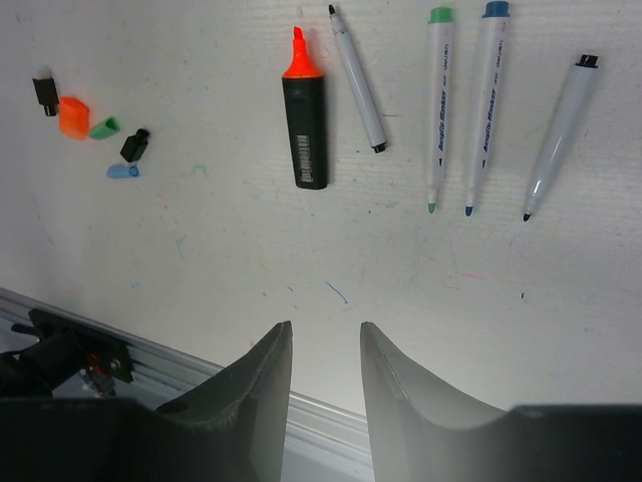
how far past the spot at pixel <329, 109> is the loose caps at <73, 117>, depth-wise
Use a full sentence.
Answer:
Relative to the spot at pixel <329, 109>, the loose caps at <73, 117> are further back by 9.6 centimeters.
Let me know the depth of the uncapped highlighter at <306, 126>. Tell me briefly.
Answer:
The depth of the uncapped highlighter at <306, 126> is 25.1 centimeters.
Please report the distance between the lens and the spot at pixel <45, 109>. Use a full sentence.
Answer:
The range from the camera to the spot at pixel <45, 109> is 36.4 centimeters.
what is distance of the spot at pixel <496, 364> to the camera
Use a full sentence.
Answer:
The camera sees the spot at pixel <496, 364> at a depth of 28.5 centimeters.
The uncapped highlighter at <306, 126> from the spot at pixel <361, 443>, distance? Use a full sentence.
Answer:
The segment joining the uncapped highlighter at <306, 126> and the spot at pixel <361, 443> has a length of 31.0 centimeters.
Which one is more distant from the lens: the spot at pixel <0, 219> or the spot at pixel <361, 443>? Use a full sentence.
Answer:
Of the spot at pixel <0, 219> and the spot at pixel <361, 443>, the more remote from the camera is the spot at pixel <0, 219>.
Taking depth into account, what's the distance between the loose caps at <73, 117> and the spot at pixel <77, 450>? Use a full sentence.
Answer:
A straight line from the loose caps at <73, 117> to the spot at pixel <77, 450> would be 40.1 centimeters long.
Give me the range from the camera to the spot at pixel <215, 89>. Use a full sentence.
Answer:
The spot at pixel <215, 89> has a depth from the camera of 28.6 centimeters.
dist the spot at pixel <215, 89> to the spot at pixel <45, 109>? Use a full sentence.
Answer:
The vector from the spot at pixel <215, 89> to the spot at pixel <45, 109> has a length of 19.9 centimeters.
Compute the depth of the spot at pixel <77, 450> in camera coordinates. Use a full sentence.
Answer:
As far as I can tell, the spot at pixel <77, 450> is 3.5 centimeters from the camera.
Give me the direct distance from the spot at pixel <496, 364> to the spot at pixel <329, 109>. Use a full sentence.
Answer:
The spot at pixel <496, 364> and the spot at pixel <329, 109> are 21.5 centimeters apart.
